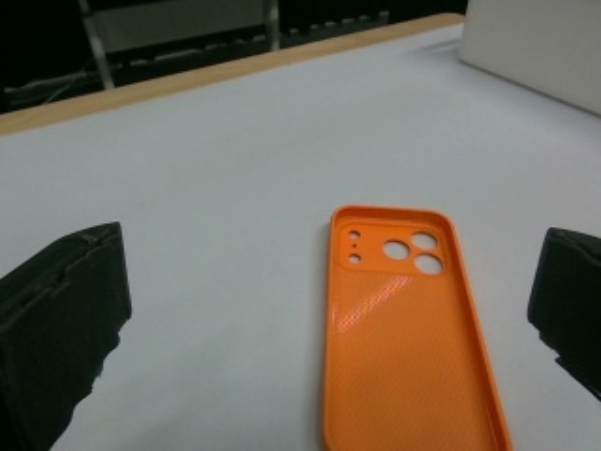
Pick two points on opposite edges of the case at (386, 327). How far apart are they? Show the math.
Physical size ≈ 7.7 cm
Opposite edges: (325, 327), (479, 327)
Size in the image = 479 − 325 = 154 px
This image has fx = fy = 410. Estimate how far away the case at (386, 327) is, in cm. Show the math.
Distance = focal length × physical size ÷ size in the image = 410 × 7.7 ÷ 154 = 20.5 cm
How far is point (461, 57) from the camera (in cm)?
47.5
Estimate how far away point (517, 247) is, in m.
0.255
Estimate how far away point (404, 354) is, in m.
0.199
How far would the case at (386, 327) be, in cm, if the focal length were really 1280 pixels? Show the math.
Distance = focal length × physical size ÷ size in the image = 1280 × 7.7 ÷ 154 = 64.0 cm
